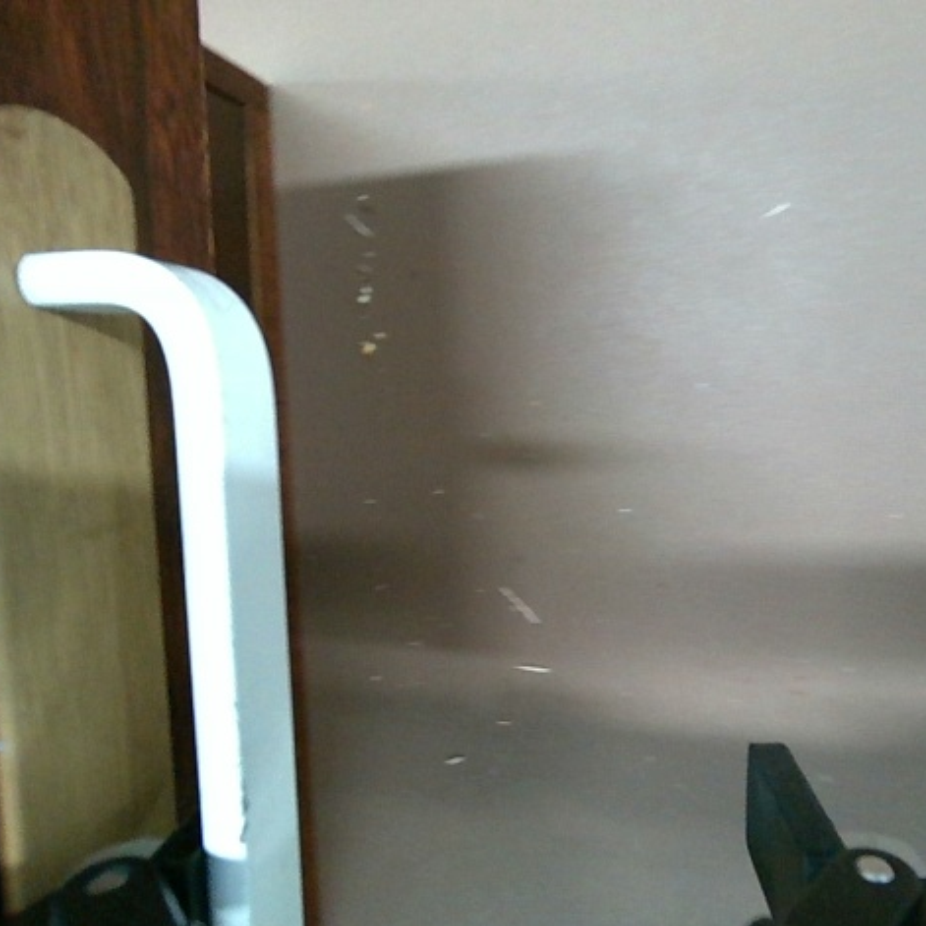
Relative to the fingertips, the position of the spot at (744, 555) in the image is higher.
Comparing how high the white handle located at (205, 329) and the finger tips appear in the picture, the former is higher.
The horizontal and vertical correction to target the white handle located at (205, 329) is 3.9 centimeters to the left and 8.8 centimeters up.
